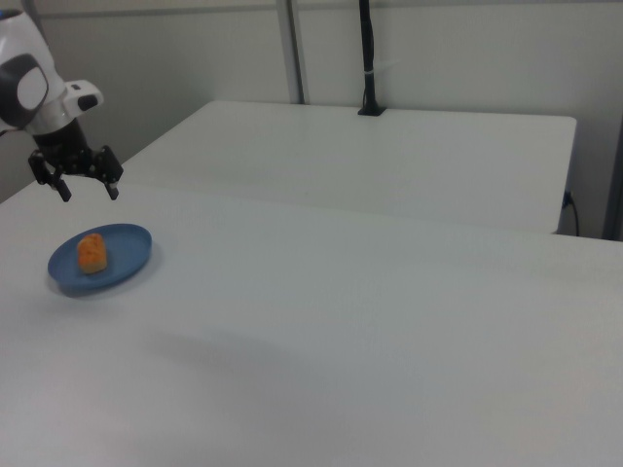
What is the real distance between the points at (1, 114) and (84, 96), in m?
0.168
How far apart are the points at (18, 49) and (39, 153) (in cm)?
23.4
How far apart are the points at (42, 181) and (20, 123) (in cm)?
23.4
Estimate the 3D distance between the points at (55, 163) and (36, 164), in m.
0.036
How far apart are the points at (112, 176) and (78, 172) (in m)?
0.061
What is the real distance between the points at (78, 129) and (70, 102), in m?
0.056
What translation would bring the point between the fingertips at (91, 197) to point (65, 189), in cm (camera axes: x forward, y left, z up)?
-0.4, 4.5, 1.4
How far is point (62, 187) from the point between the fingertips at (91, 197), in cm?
5.1
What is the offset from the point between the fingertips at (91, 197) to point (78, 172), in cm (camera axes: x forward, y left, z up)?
-5.5, 0.1, 3.9
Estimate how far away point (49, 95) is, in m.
0.902
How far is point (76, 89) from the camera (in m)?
0.955
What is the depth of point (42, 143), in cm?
95.5
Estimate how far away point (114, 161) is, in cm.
102.3
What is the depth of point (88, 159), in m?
1.002
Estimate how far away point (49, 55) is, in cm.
89.0
